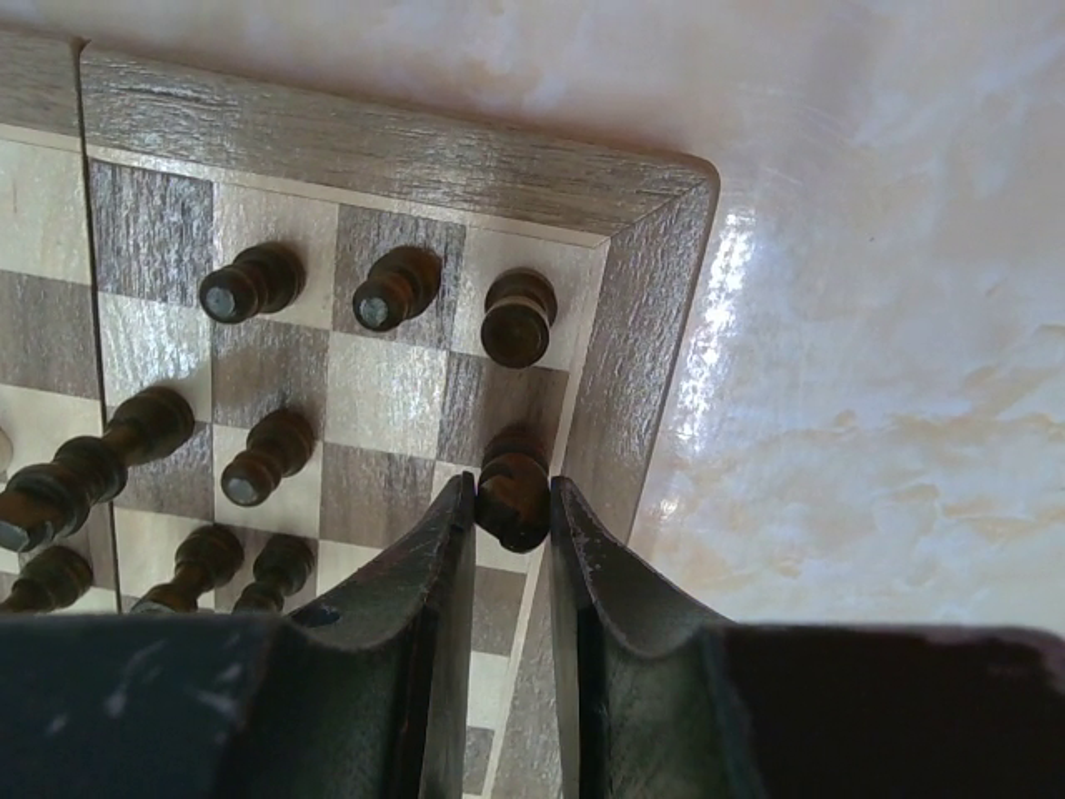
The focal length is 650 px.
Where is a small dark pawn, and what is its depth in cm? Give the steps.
Pixel: (278, 450)
Endpoints: (247, 439), (285, 477)
Size in pixels = sqrt((285 - 247)^2 + (477 - 439)^2) = 54 px
Actual size ≈ 1.3 cm
Distance = focal length * actual size / size in pixels = 650 * 1.3 / 54 = 15.6 cm
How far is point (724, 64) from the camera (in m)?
0.158
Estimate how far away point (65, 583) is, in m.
0.182
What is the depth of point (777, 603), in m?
0.215
